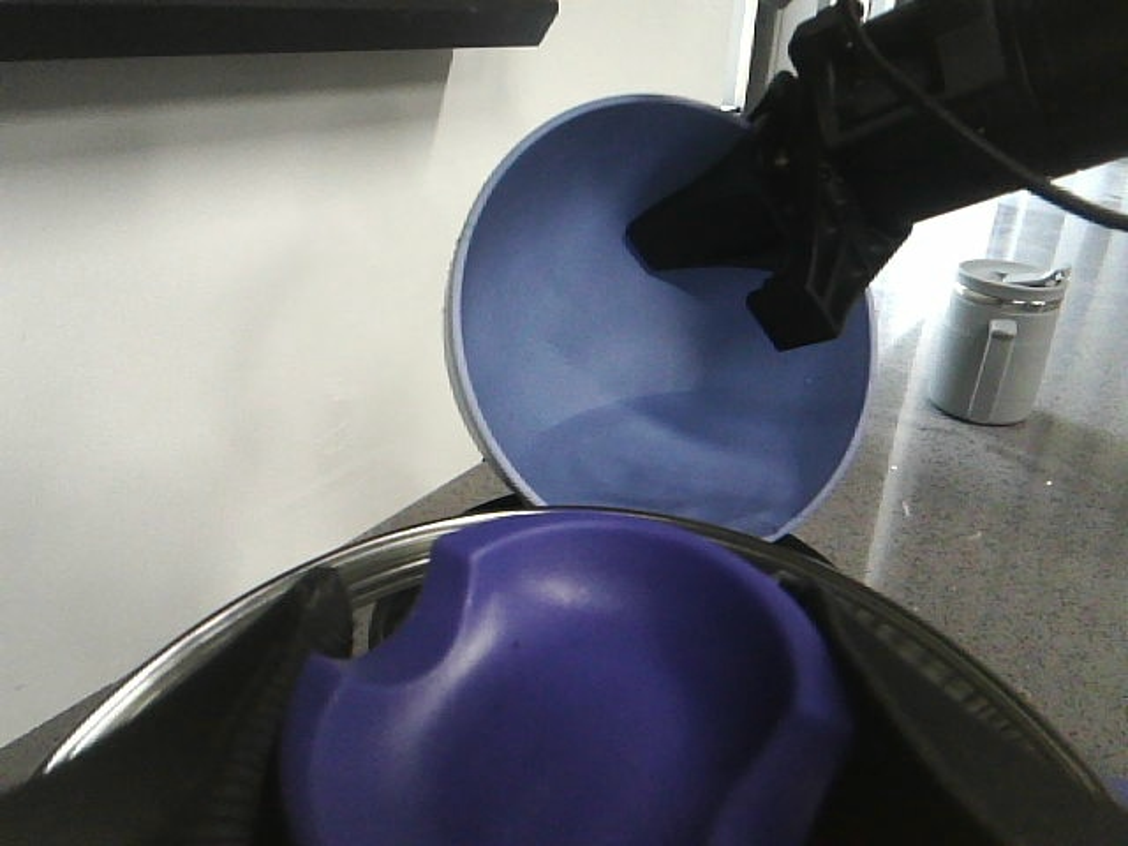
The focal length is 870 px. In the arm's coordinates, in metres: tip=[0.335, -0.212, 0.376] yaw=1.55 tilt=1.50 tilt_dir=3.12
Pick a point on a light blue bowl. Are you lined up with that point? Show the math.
Light blue bowl: pixel (621, 386)
Going straight down, the gripper lands at: (562, 634)
Offset right in the picture ≈ 0.025 m
Offset up in the picture ≈ 0.208 m
Picture right, in the arm's axes = (cos(yaw), sin(yaw)) = (cos(1.55), sin(1.55)) = (0.021, 1.000)
Picture up, in the arm's axes = (-sin(yaw), cos(yaw)) = (-1.000, 0.021)
Move = offset right * picture right + offset up * picture up = 0.025 * (0.021, 1.000) + 0.208 * (-1.000, 0.021) = (-0.207, 0.029) m
Target = tip + move = (0.335, -0.212) + (-0.207, 0.029) = (0.128, -0.183) m
Distance to move = sqrt((-0.207)^2 + 0.029^2) = 0.209 m
Lined up (within 0.02 m)? 0.209 >= 0.02, so no
